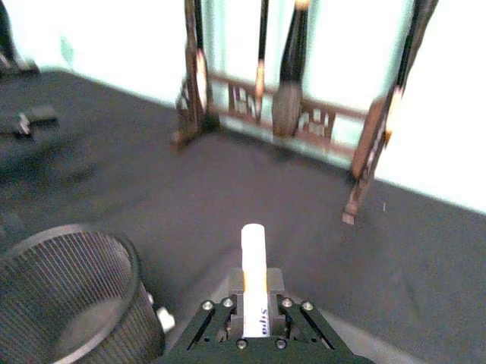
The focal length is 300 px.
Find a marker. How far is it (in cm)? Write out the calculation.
Pixel: (254, 265)
Edges: (243, 281), (266, 280)
Span in the image = sqrt((266 - 243)^2 + (281 - 280)^2) = 23 px
Real span: about 1.2 cm
Depth = focal length * real span / span in the image = 300 * 1.2 / 23 = 15.7 cm
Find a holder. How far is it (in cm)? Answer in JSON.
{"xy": [69, 304], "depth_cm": 22.5}
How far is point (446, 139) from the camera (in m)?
0.322
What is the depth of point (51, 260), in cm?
19.6
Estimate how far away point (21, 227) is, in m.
0.320
